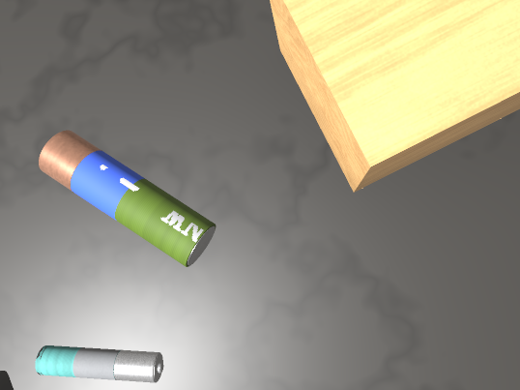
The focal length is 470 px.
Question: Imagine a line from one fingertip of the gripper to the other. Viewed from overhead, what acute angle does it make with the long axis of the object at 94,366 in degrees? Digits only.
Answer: 4

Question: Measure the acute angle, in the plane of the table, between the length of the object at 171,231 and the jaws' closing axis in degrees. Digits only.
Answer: 34

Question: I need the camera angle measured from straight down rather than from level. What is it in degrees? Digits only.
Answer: 9

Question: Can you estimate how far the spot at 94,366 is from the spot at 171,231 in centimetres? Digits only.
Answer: 5.7

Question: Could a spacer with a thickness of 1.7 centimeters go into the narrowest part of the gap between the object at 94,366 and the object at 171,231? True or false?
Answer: True

